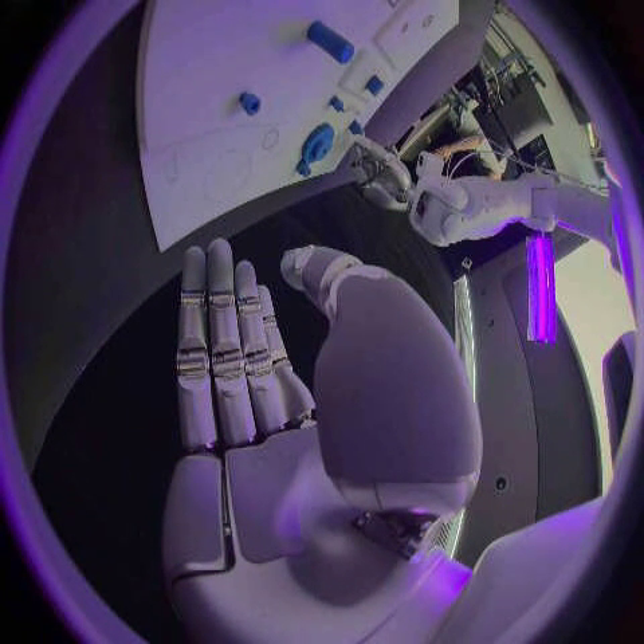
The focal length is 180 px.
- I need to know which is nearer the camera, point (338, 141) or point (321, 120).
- Pretty sure it's point (321, 120).
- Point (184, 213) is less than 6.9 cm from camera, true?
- No
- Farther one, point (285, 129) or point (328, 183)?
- Point (328, 183) is more distant.
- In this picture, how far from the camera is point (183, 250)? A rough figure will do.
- Maybe 20 cm.
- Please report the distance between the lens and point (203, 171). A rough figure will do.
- Point (203, 171) sits about 13 cm away.
